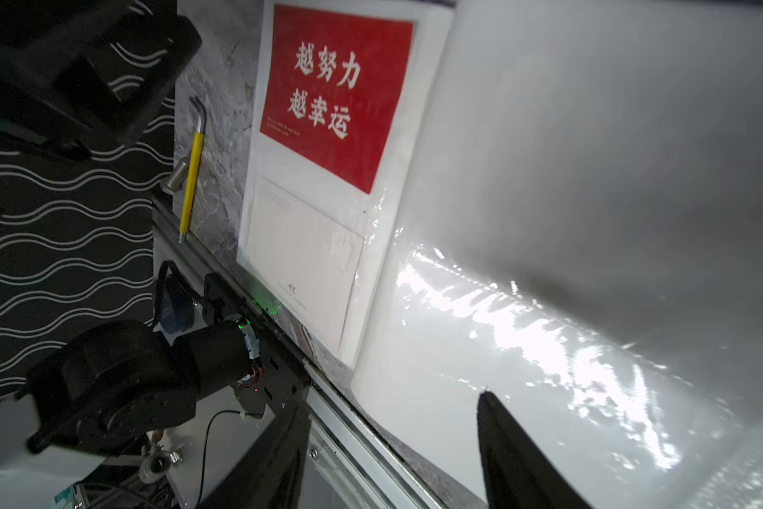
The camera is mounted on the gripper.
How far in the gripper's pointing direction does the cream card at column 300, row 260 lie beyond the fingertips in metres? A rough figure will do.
0.15
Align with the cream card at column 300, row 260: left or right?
left
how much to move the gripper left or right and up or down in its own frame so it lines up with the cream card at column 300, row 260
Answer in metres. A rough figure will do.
left 0.08; down 0.03
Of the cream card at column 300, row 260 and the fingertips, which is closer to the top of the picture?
the cream card at column 300, row 260
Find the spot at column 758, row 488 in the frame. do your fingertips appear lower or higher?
higher
